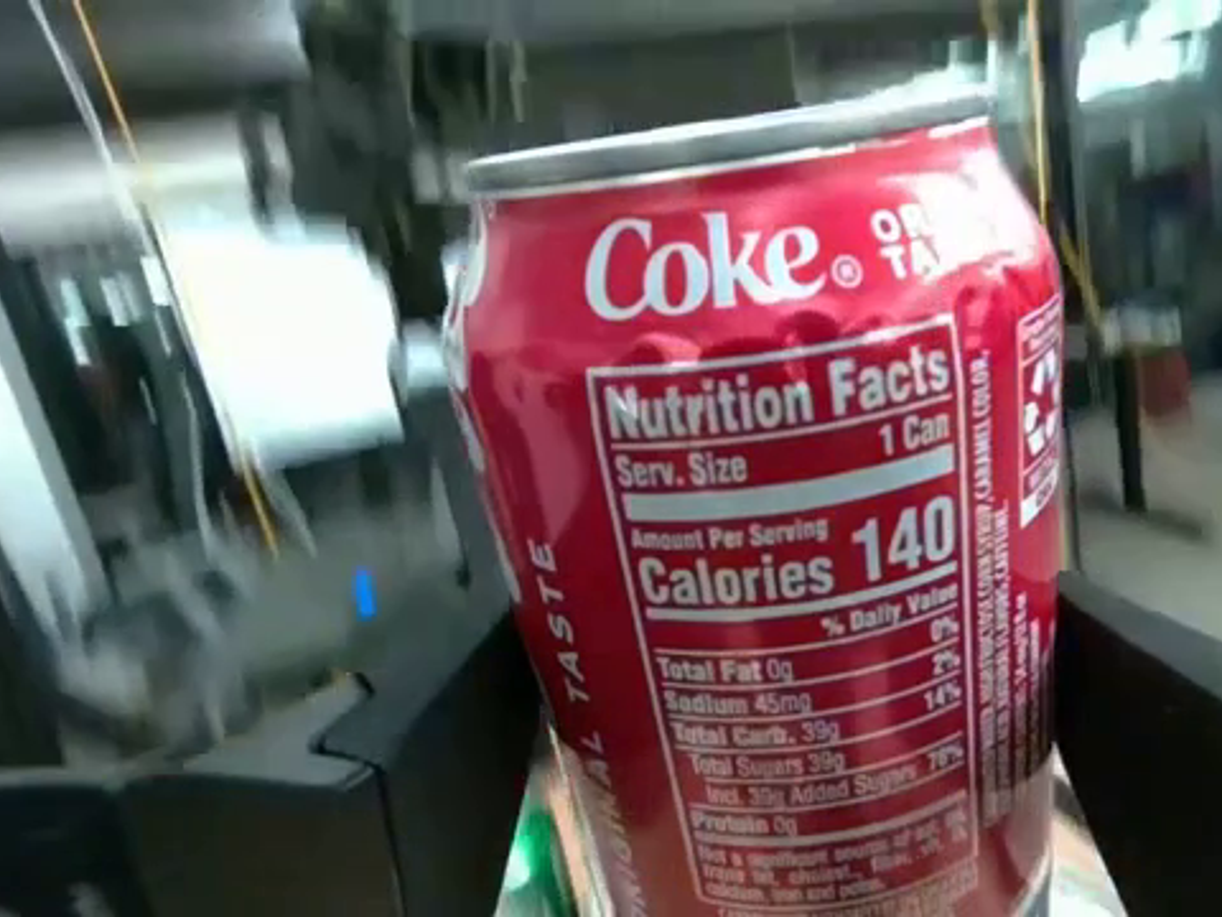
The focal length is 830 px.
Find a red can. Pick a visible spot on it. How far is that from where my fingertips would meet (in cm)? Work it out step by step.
Where the fingertips would meet: at (809, 598), depth ≈ 10.9 cm
Red can: at (754, 327), depth ≈ 6.1 cm
Ahead = object depth - fingertip depth = 6.1 - 10.9 = -4.8 cm
Right of the fingertips ≈ -0.9 cm
Down from the fingertips ≈ -2.8 cm
Distance = √(ahead² + right² + down²) = √((-4.8)² + (-0.9)² + (-2.8)²) = 5.6 cm
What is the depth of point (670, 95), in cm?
344.4
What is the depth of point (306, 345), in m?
3.026
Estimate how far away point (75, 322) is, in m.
2.908
